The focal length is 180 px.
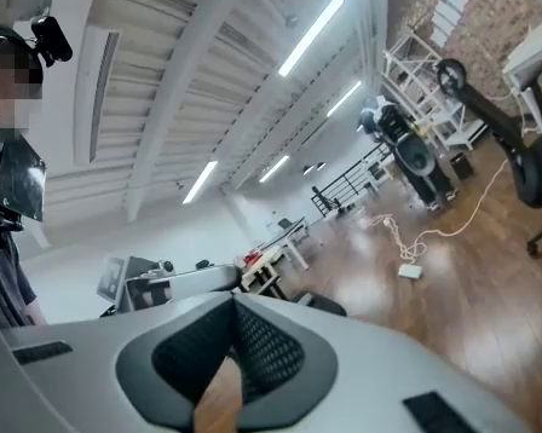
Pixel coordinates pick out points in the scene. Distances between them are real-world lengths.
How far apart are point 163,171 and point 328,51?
3.820m

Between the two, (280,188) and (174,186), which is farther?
(280,188)

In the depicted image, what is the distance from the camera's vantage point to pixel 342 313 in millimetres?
778

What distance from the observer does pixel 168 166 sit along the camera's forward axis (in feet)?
9.005

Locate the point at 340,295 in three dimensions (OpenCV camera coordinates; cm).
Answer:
(73.0, 81.2, 183.9)

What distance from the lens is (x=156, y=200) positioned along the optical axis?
3421 millimetres

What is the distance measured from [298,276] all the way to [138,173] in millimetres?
2965

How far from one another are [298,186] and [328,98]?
246.5cm

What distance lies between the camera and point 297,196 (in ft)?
17.154

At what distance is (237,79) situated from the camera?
6.813 feet

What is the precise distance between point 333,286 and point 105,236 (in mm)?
3637

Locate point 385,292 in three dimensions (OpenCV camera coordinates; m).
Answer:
(0.959, 0.628, 1.418)

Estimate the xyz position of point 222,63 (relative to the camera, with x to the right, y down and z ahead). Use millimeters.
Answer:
(-505, -1818, 1680)

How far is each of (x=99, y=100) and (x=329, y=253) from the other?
11.996 ft

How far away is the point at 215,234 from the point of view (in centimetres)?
427.8

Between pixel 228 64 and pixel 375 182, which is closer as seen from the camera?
pixel 228 64

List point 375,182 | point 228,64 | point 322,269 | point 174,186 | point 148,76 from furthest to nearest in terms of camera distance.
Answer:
1. point 375,182
2. point 174,186
3. point 322,269
4. point 228,64
5. point 148,76

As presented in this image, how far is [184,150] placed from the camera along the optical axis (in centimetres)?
267.6

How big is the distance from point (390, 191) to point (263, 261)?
3181 mm

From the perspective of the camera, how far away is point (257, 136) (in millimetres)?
3979

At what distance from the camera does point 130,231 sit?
279.4 centimetres

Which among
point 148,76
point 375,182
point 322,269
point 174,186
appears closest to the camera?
point 148,76

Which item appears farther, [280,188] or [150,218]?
[280,188]
